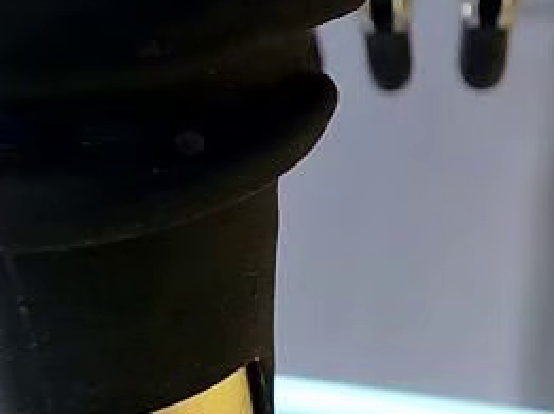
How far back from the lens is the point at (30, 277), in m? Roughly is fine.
0.08 meters
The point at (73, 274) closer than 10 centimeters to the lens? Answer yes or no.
Yes
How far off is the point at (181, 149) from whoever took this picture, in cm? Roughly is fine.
8 centimeters
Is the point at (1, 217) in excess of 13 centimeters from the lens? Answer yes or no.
No
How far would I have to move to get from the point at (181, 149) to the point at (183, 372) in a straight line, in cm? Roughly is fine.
3 centimeters
